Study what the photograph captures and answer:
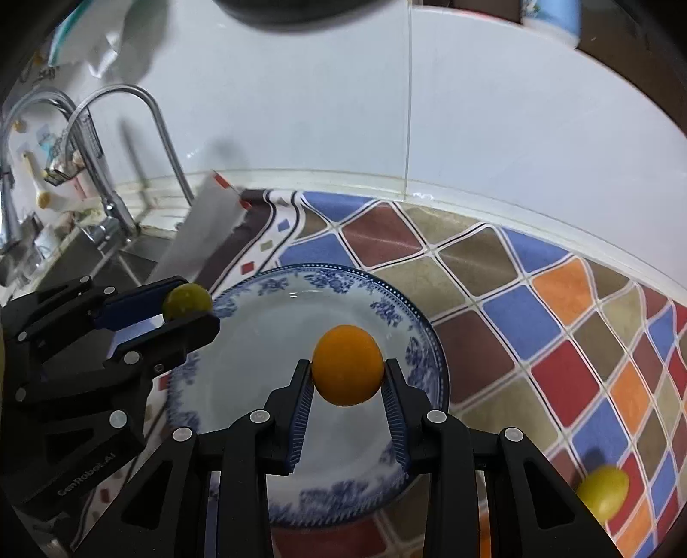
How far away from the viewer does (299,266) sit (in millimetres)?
249

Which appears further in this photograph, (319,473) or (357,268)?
(357,268)

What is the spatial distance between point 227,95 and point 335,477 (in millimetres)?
387

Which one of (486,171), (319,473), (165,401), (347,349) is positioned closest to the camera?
(347,349)

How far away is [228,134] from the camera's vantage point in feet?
0.883

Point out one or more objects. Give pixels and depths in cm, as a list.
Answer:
- plate [412,313]: 20.7 cm

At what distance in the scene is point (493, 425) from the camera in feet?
0.512

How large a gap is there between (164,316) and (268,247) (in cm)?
18.6

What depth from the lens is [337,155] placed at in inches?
10.18

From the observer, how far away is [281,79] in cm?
19.8

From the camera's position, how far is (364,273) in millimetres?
238

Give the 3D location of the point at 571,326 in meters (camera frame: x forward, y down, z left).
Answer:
(0.198, 0.031, -0.230)

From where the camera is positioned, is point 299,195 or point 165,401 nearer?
point 165,401

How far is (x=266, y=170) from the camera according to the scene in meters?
0.301

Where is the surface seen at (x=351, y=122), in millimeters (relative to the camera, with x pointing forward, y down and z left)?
(223, -172, -4)

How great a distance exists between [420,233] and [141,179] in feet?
1.795

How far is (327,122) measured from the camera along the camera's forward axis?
230 millimetres

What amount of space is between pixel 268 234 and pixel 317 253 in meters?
0.076
